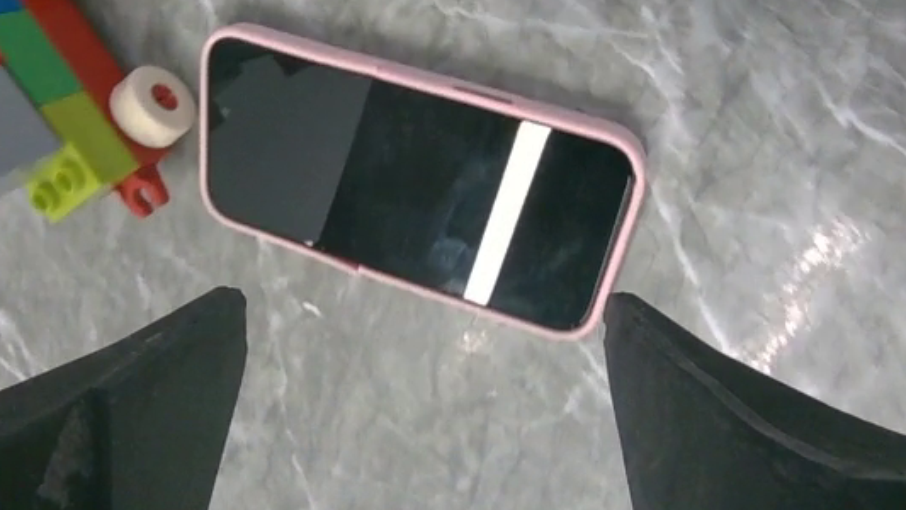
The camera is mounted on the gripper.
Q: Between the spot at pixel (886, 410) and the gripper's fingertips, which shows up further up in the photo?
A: The gripper's fingertips
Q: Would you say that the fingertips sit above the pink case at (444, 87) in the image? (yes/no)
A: No
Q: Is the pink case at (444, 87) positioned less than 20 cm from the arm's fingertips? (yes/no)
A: Yes
